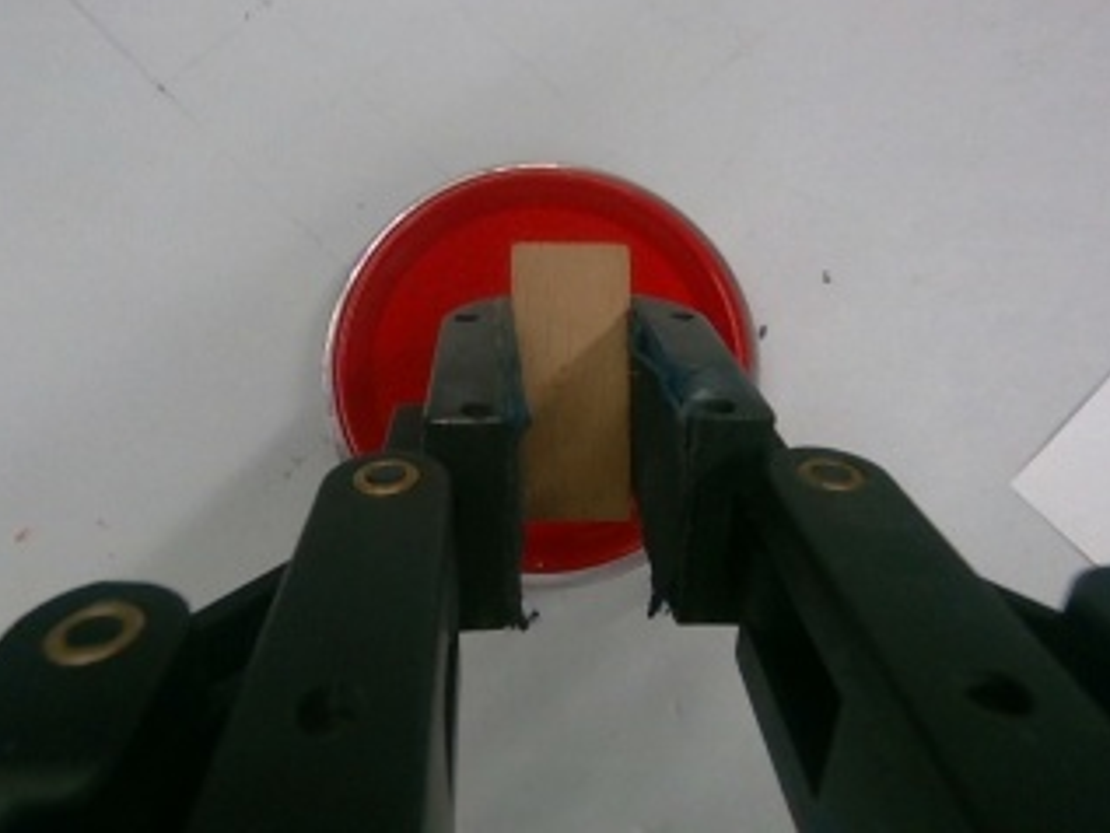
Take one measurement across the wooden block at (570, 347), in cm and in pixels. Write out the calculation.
Real span ≈ 3.7 cm
Edge pixels: (570, 246), (570, 519)
Span in the image = 519 - 246 = 273 px
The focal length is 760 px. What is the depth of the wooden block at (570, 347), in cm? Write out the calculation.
Depth = focal length × real span / span in the image = 760 × 3.7 / 273 = 10.3 cm
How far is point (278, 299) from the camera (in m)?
0.155
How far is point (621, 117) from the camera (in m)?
0.162
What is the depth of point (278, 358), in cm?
15.3
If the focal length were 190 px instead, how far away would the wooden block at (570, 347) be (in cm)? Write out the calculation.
Depth = focal length × real span / span in the image = 190 × 3.7 / 273 = 2.6 cm
